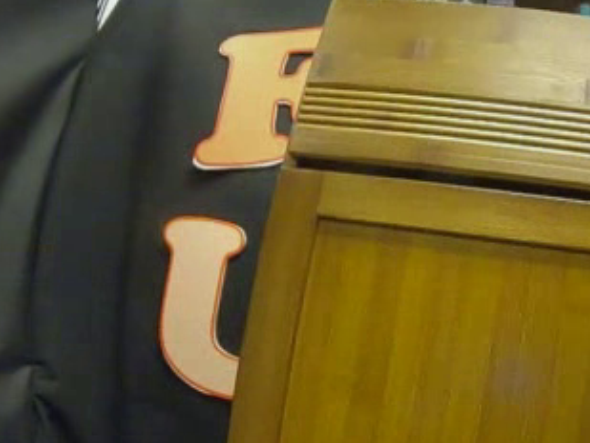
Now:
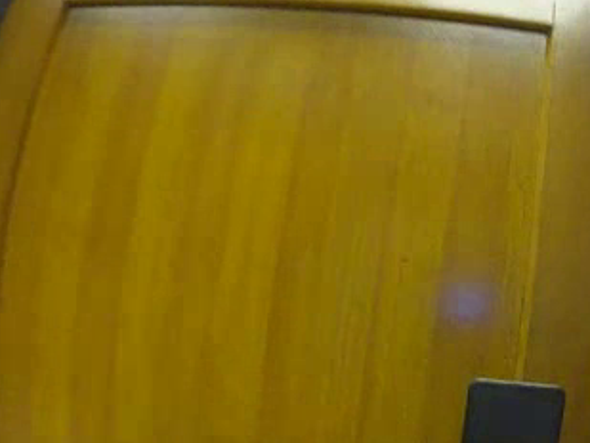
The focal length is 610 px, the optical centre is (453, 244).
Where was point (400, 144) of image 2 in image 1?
[560, 333]
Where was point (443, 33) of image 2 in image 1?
[581, 262]
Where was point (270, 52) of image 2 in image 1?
[475, 271]
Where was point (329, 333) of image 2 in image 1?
out of view
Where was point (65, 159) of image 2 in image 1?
[326, 334]
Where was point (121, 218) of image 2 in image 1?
[372, 376]
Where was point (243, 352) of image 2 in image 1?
out of view
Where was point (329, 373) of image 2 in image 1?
out of view
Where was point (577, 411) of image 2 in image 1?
out of view
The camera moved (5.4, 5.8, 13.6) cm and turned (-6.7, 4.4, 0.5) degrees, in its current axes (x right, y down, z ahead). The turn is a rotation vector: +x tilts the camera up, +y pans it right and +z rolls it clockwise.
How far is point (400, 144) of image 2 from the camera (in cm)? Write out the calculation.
In image 1: (560, 333)
Lens distortion: too large to triangulate
Depth by eye ~ 21.6 cm
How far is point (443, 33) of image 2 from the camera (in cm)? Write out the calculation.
In image 1: (581, 262)
Lens distortion: too large to triangulate
Depth by eye ~ 21.5 cm
